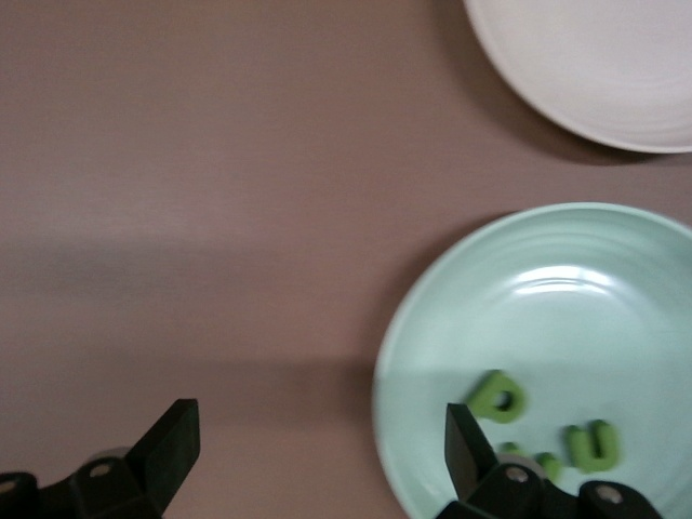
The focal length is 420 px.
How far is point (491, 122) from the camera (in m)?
0.223
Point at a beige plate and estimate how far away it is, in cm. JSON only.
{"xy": [606, 65], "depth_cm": 21.7}
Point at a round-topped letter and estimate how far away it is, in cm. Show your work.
Position in the image: (496, 398)
Endpoints: (479, 384), (517, 418)
Apparent size = √((517 − 479)² + (418 − 384)²) = 51 px
Real size ≈ 2.6 cm
Depth = focal length × real size / apparent size = 420 × 2.6 / 51 = 21.4 cm
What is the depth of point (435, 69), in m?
0.223
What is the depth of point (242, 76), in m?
0.228
